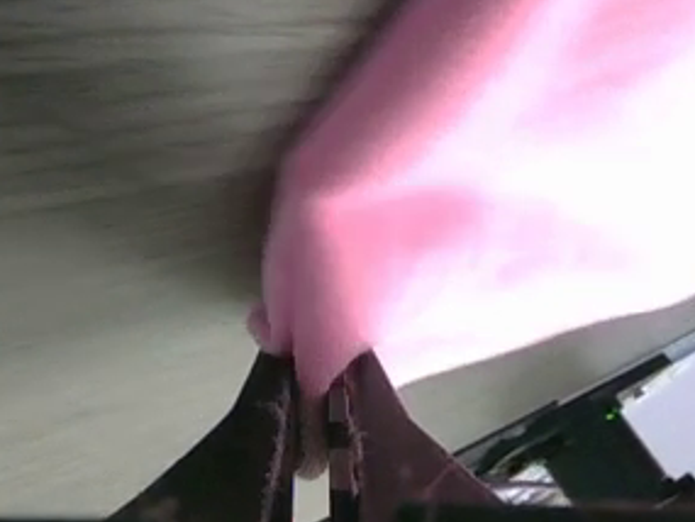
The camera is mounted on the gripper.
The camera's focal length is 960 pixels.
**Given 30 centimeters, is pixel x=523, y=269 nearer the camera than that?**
Yes

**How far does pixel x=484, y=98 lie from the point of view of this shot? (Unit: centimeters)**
Looking through the camera, pixel x=484, y=98 is about 11.4 centimeters away.

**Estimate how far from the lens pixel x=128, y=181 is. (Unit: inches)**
The estimated depth of pixel x=128, y=181 from the camera is 4.1 inches.

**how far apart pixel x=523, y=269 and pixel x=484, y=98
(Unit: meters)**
The distance of pixel x=523, y=269 from pixel x=484, y=98 is about 0.069 meters.

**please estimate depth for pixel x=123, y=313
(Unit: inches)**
Seen from the camera, pixel x=123, y=313 lies at a depth of 5.1 inches.

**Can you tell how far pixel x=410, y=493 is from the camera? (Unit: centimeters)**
The distance between the lens and pixel x=410, y=493 is 8.5 centimeters.

